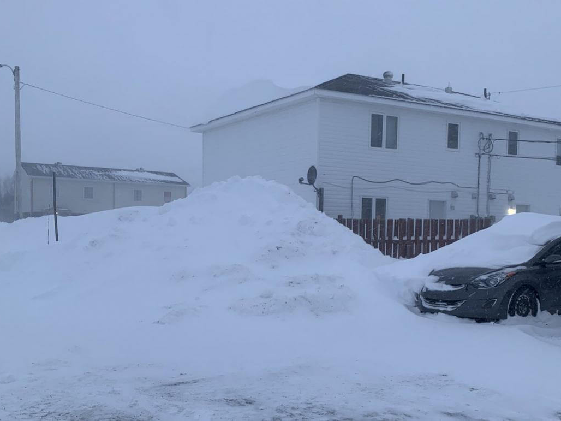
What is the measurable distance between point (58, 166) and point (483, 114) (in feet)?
149

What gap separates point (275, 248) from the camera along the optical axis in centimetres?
1123

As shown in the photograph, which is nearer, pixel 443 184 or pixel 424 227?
pixel 424 227

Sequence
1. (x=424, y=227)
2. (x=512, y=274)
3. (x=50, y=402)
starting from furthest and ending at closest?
(x=424, y=227), (x=512, y=274), (x=50, y=402)

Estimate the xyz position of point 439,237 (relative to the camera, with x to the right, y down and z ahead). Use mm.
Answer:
(4878, 819, 17228)

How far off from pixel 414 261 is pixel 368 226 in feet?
18.7

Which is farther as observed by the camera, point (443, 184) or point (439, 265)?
point (443, 184)

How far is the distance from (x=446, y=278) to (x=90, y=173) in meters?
52.5

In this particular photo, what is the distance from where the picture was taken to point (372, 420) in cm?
479

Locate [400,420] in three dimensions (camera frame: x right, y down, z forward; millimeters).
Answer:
(1021, 1791, 4793)

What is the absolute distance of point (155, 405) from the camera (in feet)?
16.8

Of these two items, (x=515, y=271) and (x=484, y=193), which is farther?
(x=484, y=193)

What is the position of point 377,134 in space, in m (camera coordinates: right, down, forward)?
(3.54, -2.77, 20.57)

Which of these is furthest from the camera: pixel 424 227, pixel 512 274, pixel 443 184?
pixel 443 184

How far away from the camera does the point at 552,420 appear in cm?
479

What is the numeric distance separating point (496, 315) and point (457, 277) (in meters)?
0.81

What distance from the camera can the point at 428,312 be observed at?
29.4ft

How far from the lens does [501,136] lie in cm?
2348

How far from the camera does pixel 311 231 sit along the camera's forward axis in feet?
39.9

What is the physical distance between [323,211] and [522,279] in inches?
428

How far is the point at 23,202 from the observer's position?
54791 millimetres

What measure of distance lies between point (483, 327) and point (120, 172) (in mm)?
57087

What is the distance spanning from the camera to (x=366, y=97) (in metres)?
19.6
